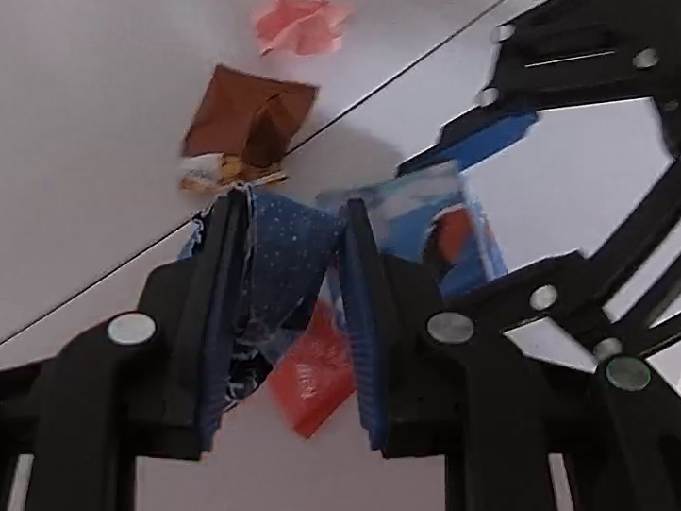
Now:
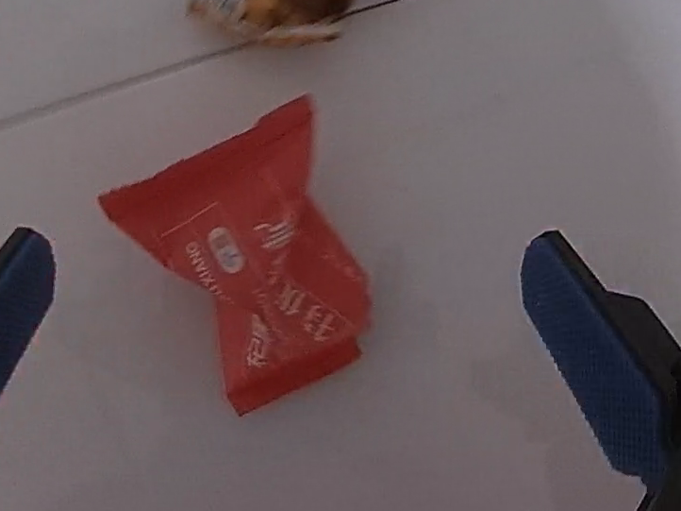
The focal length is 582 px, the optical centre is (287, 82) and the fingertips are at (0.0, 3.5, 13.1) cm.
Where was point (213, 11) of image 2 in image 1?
[199, 183]
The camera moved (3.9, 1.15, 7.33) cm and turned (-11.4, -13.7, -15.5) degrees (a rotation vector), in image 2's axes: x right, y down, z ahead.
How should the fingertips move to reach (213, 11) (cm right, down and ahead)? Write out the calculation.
Match in image 1: (199, 183)
Lens distortion: small
Without the rotation = (199, 183) rotated by (11.4, 13.7, 15.5) degrees = (330, 59)
Disparity in x = 330 - 213 = 117 px
Pixels from centre = 330 - 287 = 43 px
Depth = (focal length * move right - pixels from centre * move ahead) / disparity = (582 * 3.9 - 43 * 7.33) / 117 = (2269.8 - 315.19) / 117 = 1954.61 / 117 = 16.7 cm
Right of the camera = (x - centre x) * depth / focal length = (213 - 287) * 16.7 / 582 = -2.1 cm
Down from the camera = (y - centre y) * depth / focal length = (11 - 82) * 16.7 / 582 = -2.0 cm
Offset = (right, down, depth) - fingertips = (-2.1, -2.0, 16.7) - (0.0, 3.5, 13.1) = (-2.1, -5.5, 3.6) cm
Between the fingers? no
